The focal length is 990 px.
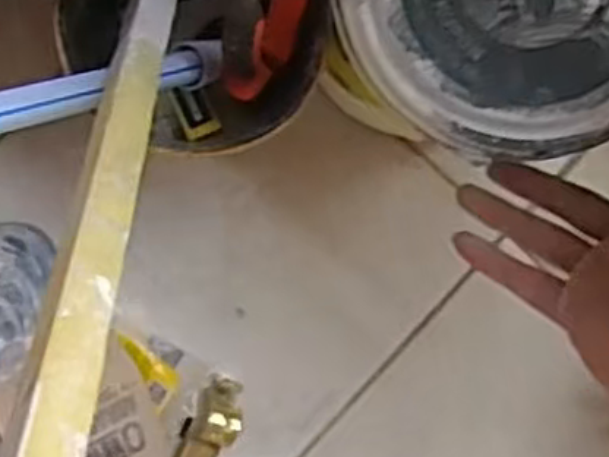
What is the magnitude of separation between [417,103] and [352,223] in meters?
0.22

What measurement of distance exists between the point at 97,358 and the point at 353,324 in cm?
42.3

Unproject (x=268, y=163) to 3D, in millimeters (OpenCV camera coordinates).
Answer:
(-25, -45, 685)

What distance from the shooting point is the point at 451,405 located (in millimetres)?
735

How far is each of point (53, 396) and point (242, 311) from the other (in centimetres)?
41.4

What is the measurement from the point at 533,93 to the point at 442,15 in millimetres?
59

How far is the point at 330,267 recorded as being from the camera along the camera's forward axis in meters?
0.71

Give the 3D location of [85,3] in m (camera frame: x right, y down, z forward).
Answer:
(-0.142, -0.146, 0.626)

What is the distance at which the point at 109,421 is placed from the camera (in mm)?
664

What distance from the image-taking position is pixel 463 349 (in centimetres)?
72.8

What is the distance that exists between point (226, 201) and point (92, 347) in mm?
377

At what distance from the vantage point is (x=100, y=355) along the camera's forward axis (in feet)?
1.02

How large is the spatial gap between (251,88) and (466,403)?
0.29 metres

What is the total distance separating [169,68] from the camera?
1.821 ft

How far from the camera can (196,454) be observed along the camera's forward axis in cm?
70.0

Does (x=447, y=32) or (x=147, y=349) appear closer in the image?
(x=447, y=32)

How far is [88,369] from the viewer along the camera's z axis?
30.4cm

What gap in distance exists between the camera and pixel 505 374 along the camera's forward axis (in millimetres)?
733

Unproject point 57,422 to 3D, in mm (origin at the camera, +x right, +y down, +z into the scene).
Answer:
(-69, 54, 280)
